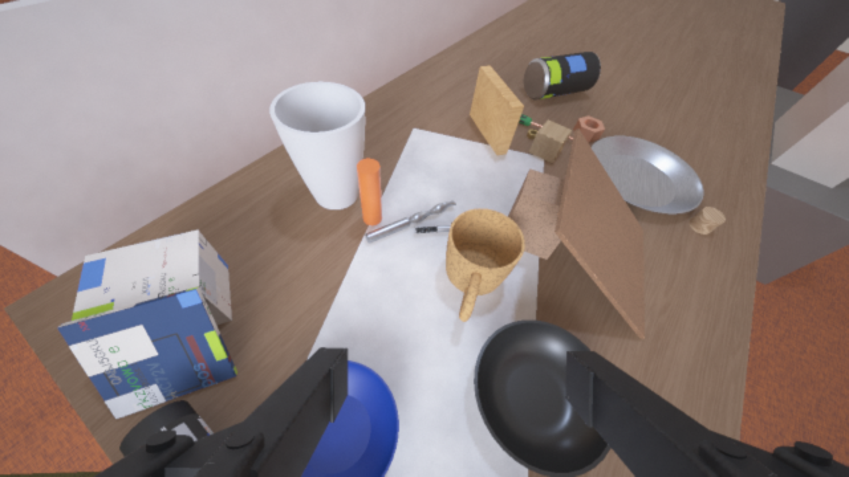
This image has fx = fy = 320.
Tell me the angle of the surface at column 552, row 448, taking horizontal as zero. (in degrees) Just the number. 38
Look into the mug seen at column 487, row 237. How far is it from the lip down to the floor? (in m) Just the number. 0.06
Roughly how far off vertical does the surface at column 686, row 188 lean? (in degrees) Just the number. 58
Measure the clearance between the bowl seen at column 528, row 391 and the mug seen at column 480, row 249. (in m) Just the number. 0.02
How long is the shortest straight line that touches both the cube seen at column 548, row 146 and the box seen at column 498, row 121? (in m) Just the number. 0.04
